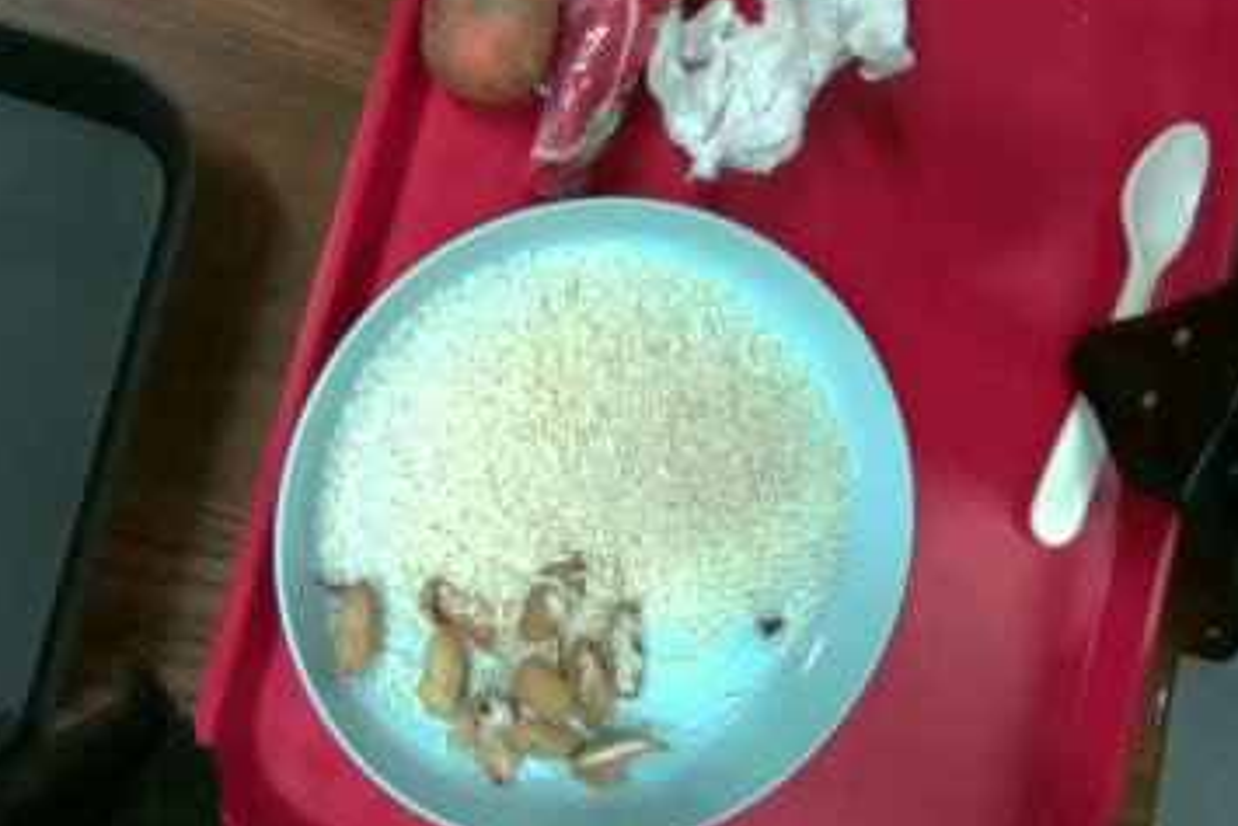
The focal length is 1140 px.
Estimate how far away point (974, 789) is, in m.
0.393
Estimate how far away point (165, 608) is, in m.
0.292
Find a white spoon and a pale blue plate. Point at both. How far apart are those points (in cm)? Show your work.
White spoon: pixel (1166, 176), depth ~ 41.5 cm
Pale blue plate: pixel (549, 817), depth ~ 32.0 cm
Offset in the image plane ~ 28.7 cm
Depth offset = 41.5 - 32.0 = 9.5 cm
Total distance = sqrt(offset in the image plane**2 + depth offset**2) = sqrt(28.7**2 + 9.5**2) = 30.2 cm
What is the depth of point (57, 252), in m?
0.281
